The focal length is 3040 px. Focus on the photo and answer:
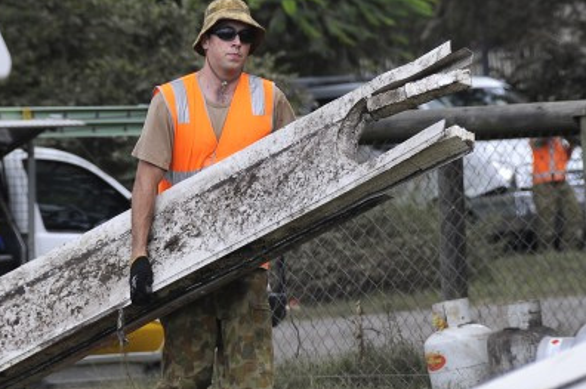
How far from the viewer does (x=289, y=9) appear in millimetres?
36025

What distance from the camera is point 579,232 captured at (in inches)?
611

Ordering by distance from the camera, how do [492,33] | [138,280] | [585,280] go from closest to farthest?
1. [138,280]
2. [585,280]
3. [492,33]

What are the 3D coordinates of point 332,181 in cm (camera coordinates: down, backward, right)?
(-5, -1061, 14)

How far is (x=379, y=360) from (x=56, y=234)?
6.95 m

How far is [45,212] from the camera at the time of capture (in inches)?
871

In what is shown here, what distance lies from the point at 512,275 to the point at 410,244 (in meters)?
0.56

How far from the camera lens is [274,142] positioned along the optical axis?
10859 millimetres

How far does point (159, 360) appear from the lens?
69.4 feet

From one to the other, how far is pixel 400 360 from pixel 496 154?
4.34ft

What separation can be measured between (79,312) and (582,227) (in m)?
4.82

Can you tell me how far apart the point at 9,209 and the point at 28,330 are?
986 centimetres

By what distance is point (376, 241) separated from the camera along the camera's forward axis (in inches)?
620

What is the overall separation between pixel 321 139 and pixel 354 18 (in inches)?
1104

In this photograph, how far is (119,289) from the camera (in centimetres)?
1119

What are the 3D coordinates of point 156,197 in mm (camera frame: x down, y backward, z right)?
(11, -11194, -504)

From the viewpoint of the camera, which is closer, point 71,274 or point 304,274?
point 71,274

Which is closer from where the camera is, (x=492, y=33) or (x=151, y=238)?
(x=151, y=238)

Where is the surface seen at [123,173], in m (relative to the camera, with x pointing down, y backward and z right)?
(-0.19, -28.23, -1.57)

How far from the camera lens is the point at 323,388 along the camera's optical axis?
15.1 metres

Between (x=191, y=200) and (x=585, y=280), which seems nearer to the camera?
(x=191, y=200)

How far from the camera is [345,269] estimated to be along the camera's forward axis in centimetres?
1582

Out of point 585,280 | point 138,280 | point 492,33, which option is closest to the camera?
point 138,280
